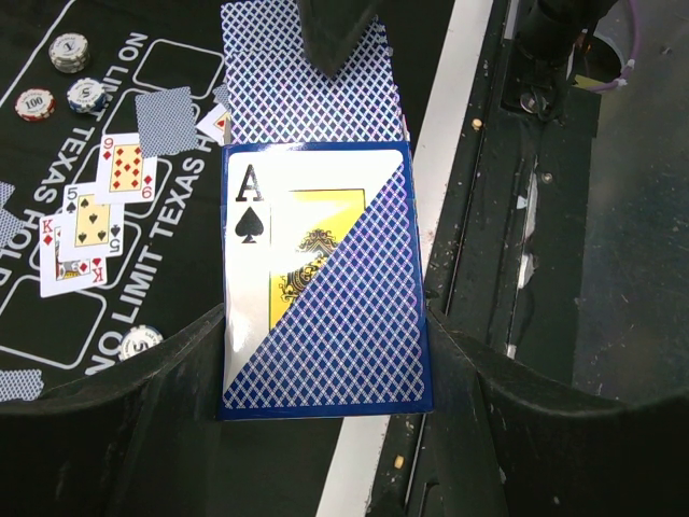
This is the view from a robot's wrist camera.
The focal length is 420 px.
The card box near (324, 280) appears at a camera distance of 13 cm.
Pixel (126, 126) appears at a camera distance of 47 cm.
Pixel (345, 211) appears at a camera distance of 14 cm.
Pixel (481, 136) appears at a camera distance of 48 cm.
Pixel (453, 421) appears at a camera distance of 3 cm.
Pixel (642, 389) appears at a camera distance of 39 cm.
